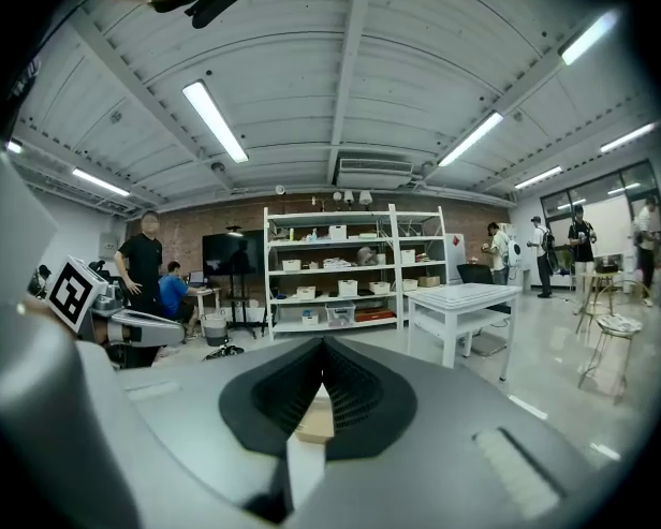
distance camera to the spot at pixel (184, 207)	273.6 cm
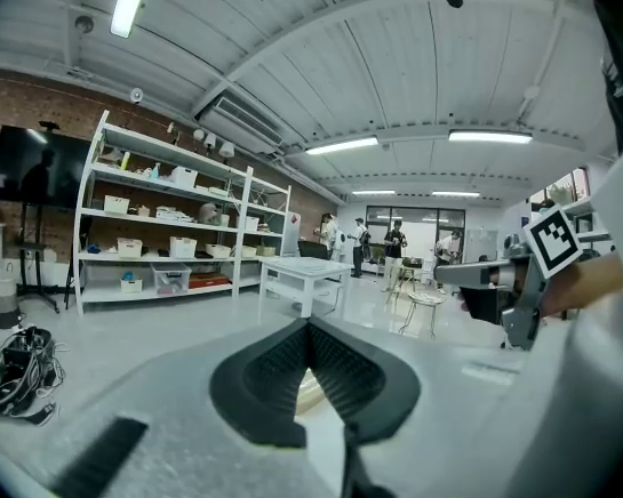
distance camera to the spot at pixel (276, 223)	350.3 cm
